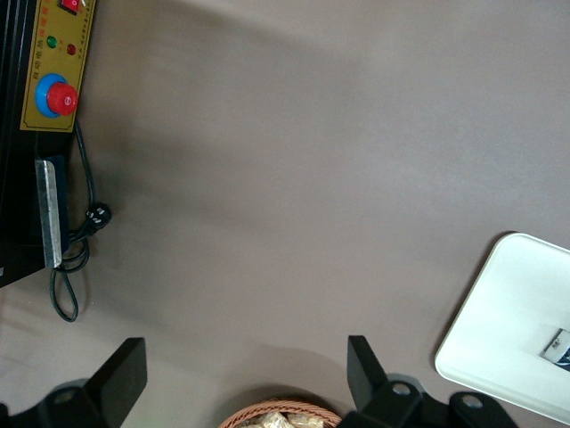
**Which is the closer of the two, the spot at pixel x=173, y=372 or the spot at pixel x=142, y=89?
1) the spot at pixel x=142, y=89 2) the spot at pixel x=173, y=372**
1

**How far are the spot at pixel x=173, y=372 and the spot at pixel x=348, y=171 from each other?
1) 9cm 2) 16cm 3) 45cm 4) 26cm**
3

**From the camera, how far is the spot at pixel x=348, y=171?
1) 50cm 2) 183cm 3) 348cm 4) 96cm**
1

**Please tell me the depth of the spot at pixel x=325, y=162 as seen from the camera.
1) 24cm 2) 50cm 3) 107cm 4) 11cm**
2

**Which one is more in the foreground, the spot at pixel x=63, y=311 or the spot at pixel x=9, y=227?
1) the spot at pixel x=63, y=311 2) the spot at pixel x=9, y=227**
2

